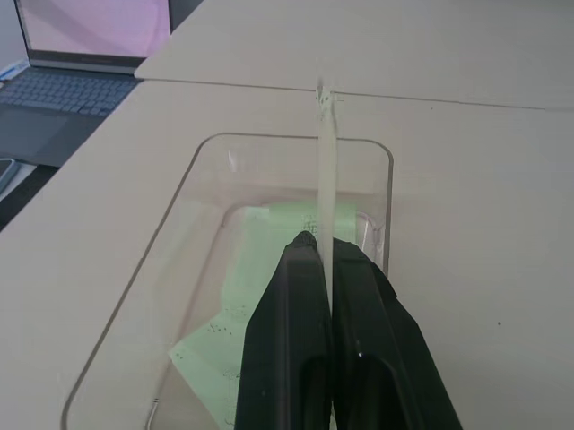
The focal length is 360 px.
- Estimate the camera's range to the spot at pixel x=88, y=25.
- 27.4 in
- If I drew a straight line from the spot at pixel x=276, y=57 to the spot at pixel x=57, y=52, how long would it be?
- 25.0 in
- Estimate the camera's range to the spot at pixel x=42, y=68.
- 30.0 in
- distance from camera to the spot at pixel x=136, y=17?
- 26.0 in
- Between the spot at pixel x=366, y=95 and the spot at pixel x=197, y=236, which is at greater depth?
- the spot at pixel x=366, y=95
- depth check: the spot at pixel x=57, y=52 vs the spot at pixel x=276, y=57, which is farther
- the spot at pixel x=57, y=52
